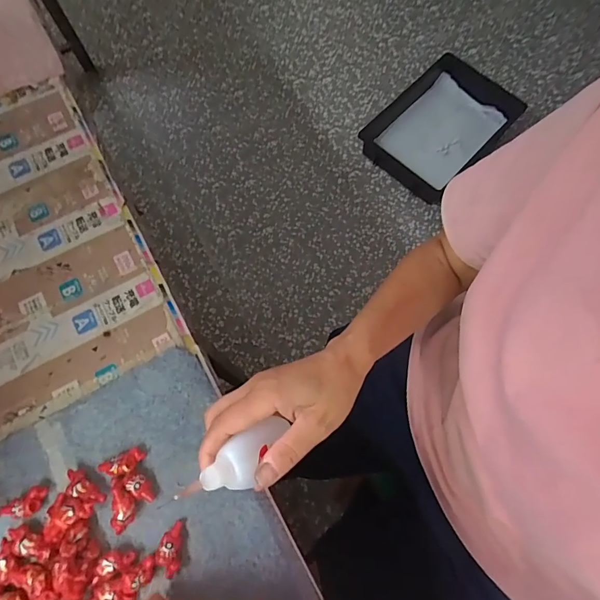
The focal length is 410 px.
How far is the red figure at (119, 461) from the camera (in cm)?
34.3
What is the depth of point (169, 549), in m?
0.317
